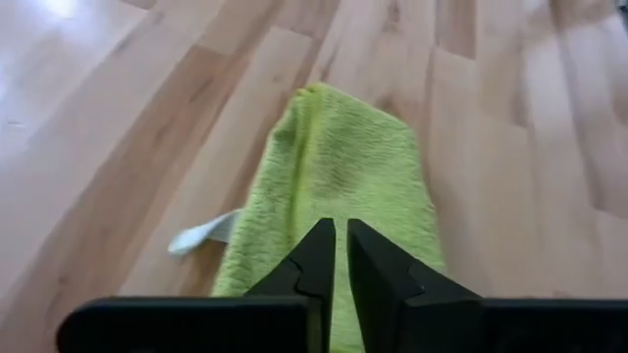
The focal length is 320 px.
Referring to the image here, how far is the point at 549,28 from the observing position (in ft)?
1.084

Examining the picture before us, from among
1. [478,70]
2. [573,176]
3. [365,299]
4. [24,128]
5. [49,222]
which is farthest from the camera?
[478,70]

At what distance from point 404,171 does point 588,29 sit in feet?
1.071

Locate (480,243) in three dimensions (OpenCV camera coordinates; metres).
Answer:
(0.100, 0.039, 0.193)

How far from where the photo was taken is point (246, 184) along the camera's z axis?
18.5 cm

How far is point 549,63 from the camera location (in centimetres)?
30.1

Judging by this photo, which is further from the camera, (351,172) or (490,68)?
(490,68)

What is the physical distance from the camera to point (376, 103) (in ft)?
0.767

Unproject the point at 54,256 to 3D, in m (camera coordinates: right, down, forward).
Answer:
(-0.124, 0.037, 0.149)

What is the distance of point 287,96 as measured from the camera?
222 mm

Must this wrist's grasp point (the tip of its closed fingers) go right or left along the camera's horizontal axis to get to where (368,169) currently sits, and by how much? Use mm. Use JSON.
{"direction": "right", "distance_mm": 21}

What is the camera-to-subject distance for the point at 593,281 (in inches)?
7.66

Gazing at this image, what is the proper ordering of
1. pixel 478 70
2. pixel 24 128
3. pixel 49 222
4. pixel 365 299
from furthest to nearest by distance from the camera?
pixel 478 70, pixel 24 128, pixel 49 222, pixel 365 299

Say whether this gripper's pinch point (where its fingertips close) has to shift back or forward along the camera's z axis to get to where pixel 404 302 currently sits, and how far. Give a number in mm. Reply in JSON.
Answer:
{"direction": "back", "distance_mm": 52}

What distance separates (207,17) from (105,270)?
7.73 inches

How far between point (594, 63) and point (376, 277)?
1.259ft

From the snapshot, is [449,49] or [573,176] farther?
[449,49]

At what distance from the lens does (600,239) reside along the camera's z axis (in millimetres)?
211

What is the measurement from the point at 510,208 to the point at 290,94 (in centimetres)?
16.8

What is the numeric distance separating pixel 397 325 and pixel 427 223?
126 mm

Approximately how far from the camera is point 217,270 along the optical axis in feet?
0.523

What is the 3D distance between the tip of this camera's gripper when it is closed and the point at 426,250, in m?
0.081

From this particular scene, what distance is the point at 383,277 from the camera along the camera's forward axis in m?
0.068

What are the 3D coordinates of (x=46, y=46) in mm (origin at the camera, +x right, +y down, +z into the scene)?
(-176, -87, 206)

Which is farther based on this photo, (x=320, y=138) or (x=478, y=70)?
(x=478, y=70)

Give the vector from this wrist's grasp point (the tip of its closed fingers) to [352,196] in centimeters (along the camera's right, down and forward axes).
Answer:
(1.1, -0.9, 7.3)

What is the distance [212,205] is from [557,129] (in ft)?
0.893
